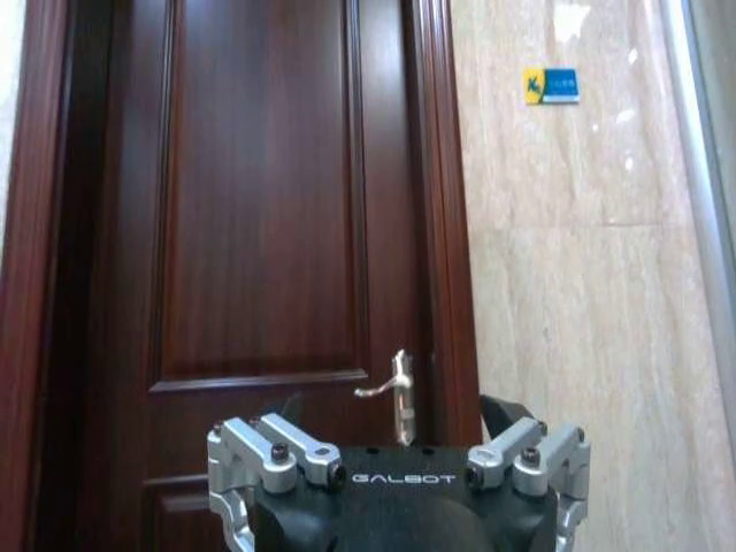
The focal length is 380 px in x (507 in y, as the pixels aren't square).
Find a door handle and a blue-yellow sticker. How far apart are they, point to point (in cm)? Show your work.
Door handle: at (403, 380), depth ≈ 76.9 cm
Blue-yellow sticker: at (545, 85), depth ≈ 81.0 cm
Offset in the image plane ≈ 56.4 cm
Depth offset = 81.0 - 76.9 = 4.1 cm
Distance = √(offset in the image plane² + depth offset²) = √(56.4² + 4.1²) = 56.5 cm
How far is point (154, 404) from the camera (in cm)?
73.9
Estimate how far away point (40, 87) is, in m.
0.71
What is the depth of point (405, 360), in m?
0.78
